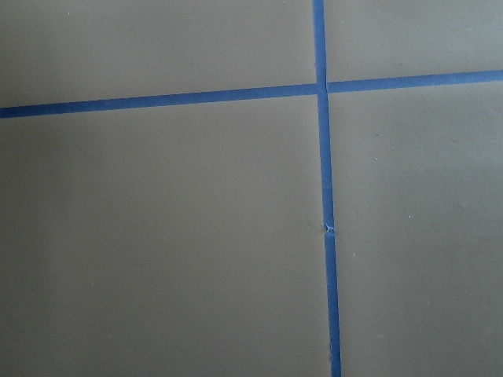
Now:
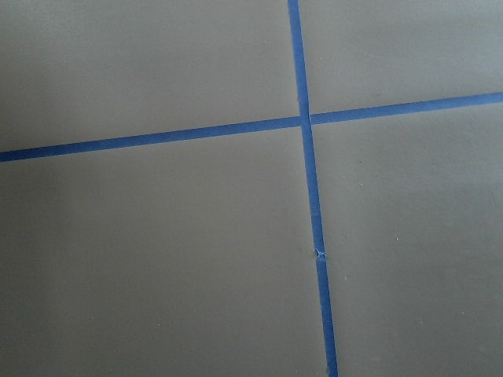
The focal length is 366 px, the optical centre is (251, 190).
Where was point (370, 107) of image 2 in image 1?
[391, 78]
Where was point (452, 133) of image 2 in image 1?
[474, 109]
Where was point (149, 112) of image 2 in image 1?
[157, 72]
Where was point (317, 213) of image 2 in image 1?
[328, 186]
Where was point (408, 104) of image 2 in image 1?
[430, 76]
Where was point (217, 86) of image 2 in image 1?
[230, 47]
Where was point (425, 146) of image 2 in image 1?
[445, 121]
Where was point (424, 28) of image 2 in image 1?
out of view
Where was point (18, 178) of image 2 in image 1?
[17, 137]
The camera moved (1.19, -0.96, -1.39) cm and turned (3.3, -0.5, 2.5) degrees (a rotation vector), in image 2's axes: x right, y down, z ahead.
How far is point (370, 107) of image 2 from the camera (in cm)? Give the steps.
In image 1: (391, 78)
Lens distortion: small
With the camera's turn undone = (391, 78) rotated by (-3.3, 0.5, -2.5) degrees = (388, 94)
Shift in x = 388 - 370 = 18 px
Pixels from centre = 388 - 251 = 137 px
Depth = (focal length * move right - pixels from centre * move ahead) / shift = (366 * 1.19 - 137 * (-1.39)) / 18 = (435.54 - (-190.43)) / 18 = 625.97 / 18 = 34.8 cm
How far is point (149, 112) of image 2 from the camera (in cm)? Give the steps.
In image 1: (157, 72)
Lens distortion: small
With the camera's turn undone = (157, 72) rotated by (-3.3, 0.5, -2.5) degrees = (157, 99)
Shift in y = 99 - 112 = -13 px
Pixels from centre = 99 - 190 = -91 px
Depth = (focal length * move down - pixels from centre * move ahead) / shift = (366 * (-0.96) - (-91) * (-1.39)) / (-13) = (-351.36 - 126.49) / (-13) = -477.85 / (-13) = 36.8 cm
